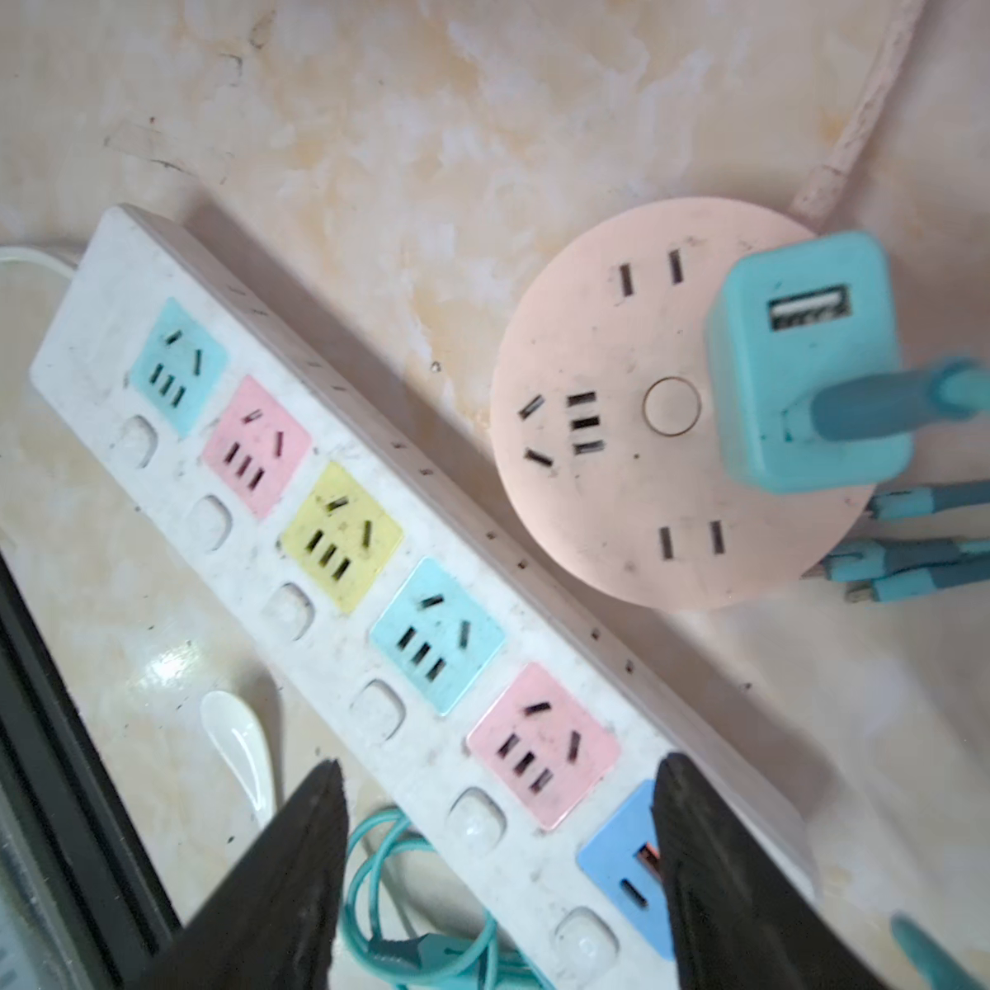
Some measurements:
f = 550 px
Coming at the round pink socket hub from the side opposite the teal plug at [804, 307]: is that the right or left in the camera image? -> left
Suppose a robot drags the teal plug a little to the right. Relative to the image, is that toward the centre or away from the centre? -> away from the centre
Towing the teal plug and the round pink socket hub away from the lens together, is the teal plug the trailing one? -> yes
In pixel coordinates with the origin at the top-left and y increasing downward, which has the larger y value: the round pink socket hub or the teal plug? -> the round pink socket hub
